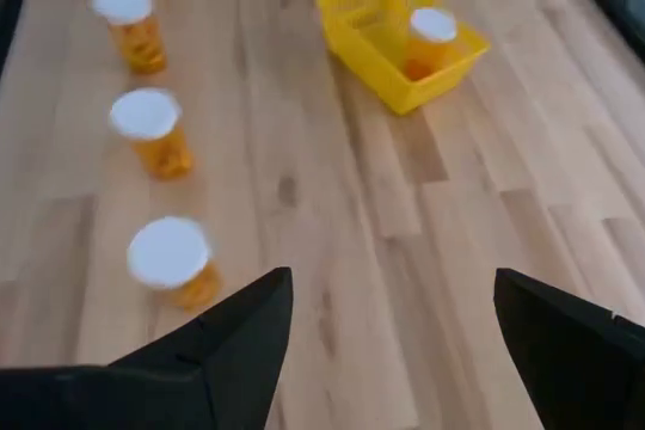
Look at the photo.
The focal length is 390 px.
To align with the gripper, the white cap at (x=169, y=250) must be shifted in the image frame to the right.
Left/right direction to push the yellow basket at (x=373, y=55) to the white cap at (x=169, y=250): left.
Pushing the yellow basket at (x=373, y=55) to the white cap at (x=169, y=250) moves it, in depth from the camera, closer
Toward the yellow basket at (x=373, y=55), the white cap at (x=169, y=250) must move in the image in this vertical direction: up.
